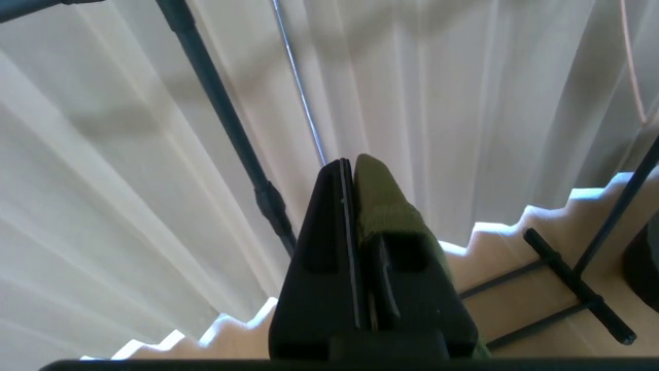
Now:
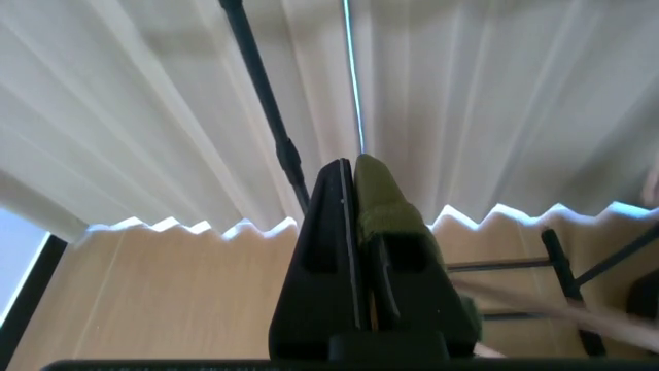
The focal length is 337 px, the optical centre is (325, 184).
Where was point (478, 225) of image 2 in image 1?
[465, 249]
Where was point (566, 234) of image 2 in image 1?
[546, 230]
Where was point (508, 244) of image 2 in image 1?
[499, 256]
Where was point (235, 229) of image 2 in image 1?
[213, 329]
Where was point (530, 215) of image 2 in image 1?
[509, 224]
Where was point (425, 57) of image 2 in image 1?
[374, 84]
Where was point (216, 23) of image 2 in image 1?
[155, 92]
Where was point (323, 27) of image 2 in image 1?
[269, 74]
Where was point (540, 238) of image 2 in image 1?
[524, 241]
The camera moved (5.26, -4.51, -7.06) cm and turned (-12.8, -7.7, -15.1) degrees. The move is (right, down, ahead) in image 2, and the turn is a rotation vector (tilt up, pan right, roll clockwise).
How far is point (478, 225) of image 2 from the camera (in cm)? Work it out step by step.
Match in image 1: (465, 249)
Lens distortion: small
Without the rotation = (465, 249) rotated by (12.8, 7.7, 15.1) degrees = (503, 217)
Parallax in x = 503 - 478 = 25 px
Pixels from centre = 503 - 325 = 178 px
Depth = (focal length * move right - pixels from centre * move ahead) / parallax = (337 * 5.26 - 178 * (-7.06)) / 25 = (1772.62 - (-1256.68)) / 25 = 3029.3 / 25 = 121.2 cm
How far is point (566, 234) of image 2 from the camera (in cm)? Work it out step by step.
Match in image 1: (546, 230)
Lens distortion: small
Without the rotation = (546, 230) rotated by (12.8, 7.7, 15.1) degrees = (598, 222)
Parallax in x = 598 - 566 = 32 px
Pixels from centre = 598 - 325 = 273 px
Depth = (focal length * move right - pixels from centre * move ahead) / parallax = (337 * 5.26 - 273 * (-7.06)) / 32 = (1772.62 - (-1927.38)) / 32 = 3700 / 32 = 115.6 cm
